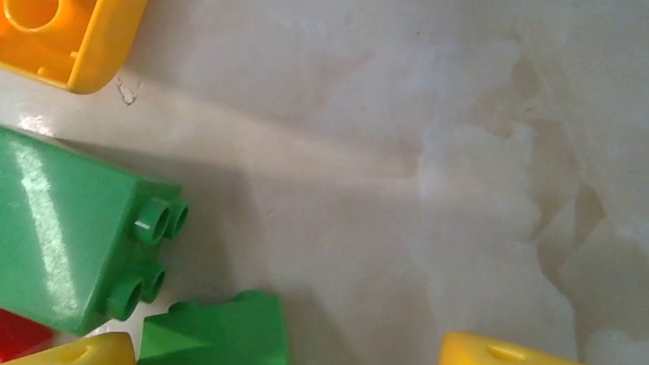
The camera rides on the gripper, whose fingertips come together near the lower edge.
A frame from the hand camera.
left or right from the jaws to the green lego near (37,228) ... Left.
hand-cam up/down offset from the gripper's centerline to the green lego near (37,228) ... 3 cm up.
